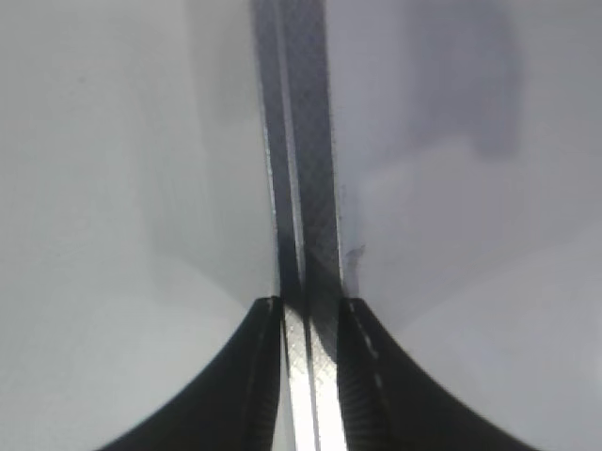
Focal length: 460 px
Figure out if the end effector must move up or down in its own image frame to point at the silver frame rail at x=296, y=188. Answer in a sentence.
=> The answer is up.
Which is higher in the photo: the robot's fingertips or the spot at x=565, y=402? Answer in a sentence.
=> The robot's fingertips are higher in the photo.
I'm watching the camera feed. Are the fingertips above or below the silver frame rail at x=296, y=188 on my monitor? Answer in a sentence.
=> In the picture, the fingertips are below the silver frame rail at x=296, y=188.
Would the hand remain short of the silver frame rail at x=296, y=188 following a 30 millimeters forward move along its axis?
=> No.
